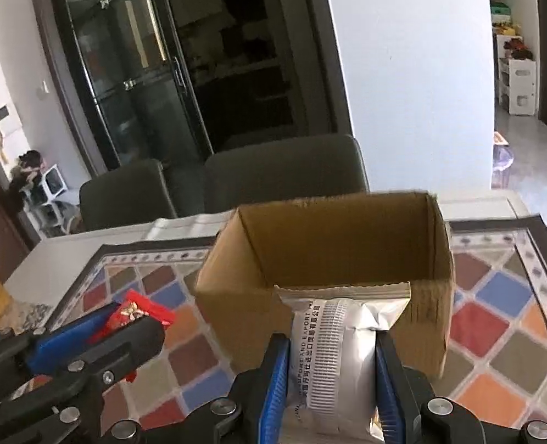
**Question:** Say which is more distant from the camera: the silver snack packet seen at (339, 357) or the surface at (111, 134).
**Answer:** surface at (111, 134)

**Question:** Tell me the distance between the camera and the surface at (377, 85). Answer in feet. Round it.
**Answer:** 4

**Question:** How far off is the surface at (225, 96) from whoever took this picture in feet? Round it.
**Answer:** 11

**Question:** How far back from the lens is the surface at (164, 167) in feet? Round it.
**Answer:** 6

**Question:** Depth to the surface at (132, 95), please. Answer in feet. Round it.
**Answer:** 5

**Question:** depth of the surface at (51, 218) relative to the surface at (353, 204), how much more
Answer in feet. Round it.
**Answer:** 5

